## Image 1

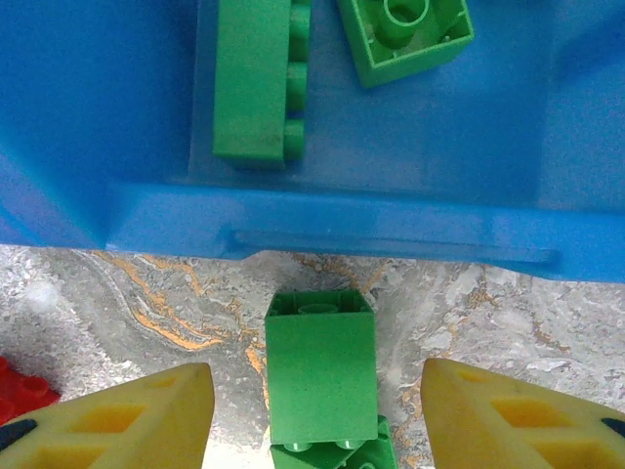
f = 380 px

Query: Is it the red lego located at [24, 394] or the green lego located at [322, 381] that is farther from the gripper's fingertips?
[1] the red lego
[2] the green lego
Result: 1
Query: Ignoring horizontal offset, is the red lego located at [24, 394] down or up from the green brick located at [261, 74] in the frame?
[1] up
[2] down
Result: 2
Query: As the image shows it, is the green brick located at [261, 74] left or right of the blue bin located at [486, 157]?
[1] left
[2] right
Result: 1
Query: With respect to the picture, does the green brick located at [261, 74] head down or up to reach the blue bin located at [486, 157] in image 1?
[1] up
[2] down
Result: 2
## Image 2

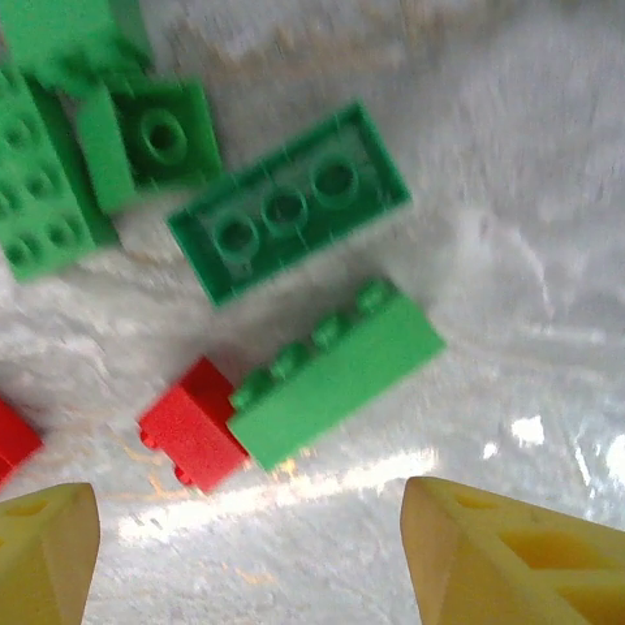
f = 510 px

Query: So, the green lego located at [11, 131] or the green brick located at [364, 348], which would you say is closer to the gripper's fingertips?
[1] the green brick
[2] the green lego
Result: 1
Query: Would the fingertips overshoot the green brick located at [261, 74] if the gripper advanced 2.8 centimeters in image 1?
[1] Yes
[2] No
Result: 2
